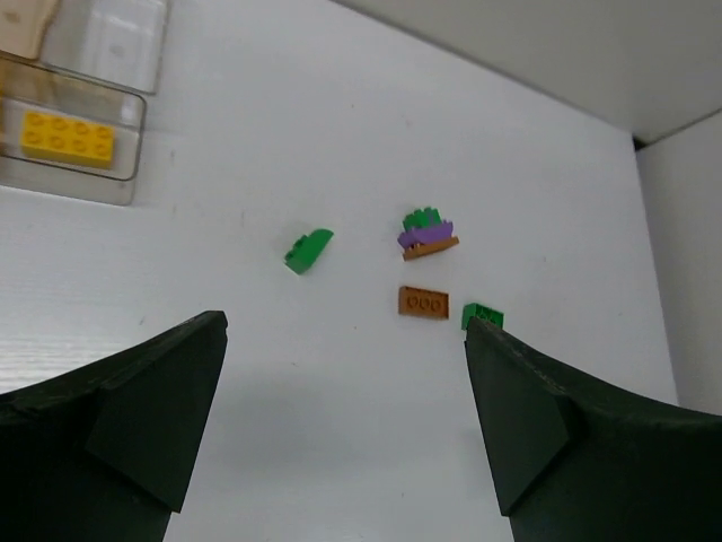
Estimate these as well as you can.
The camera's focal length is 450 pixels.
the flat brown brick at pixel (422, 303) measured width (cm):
3.2
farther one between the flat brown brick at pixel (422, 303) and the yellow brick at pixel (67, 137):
flat brown brick
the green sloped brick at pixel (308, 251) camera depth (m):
0.433
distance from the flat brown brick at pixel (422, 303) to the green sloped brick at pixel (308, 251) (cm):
15.7
